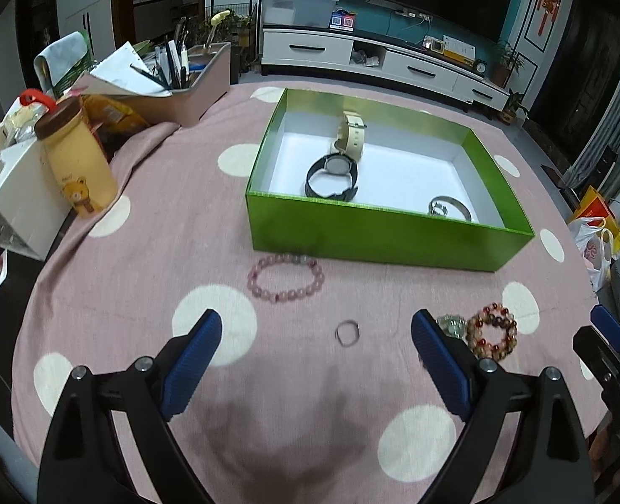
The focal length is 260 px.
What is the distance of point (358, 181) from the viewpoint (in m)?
0.30

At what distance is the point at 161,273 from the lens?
0.691ft

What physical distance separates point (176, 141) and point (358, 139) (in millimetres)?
258

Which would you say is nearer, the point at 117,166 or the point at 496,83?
the point at 117,166

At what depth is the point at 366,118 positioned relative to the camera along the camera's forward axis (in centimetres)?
31.2

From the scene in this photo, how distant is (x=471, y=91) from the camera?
4.813 feet

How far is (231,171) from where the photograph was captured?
0.29m

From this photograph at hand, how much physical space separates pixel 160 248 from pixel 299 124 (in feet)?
0.79

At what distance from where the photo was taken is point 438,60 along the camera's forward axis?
130.3cm

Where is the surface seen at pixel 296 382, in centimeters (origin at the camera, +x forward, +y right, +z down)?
(17.7, -1.0, 9.8)

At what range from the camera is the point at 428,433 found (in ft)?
0.51

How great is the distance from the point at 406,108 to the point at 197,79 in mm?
309

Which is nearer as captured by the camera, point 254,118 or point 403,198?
point 403,198

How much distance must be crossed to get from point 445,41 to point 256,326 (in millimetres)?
2371

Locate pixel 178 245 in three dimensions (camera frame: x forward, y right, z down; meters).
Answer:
(0.229, -0.128, -0.006)

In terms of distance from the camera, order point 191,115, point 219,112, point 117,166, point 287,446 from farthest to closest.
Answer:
point 219,112 > point 191,115 > point 117,166 > point 287,446

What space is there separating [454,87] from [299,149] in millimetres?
1970

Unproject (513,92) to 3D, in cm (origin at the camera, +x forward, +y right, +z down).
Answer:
(153.1, 196.6, -151.3)

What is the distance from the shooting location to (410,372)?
18.7cm

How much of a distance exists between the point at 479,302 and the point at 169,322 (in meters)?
0.30

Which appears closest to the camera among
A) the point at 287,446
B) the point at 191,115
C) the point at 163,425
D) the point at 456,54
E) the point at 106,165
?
the point at 163,425

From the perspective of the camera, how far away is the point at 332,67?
56.82 inches
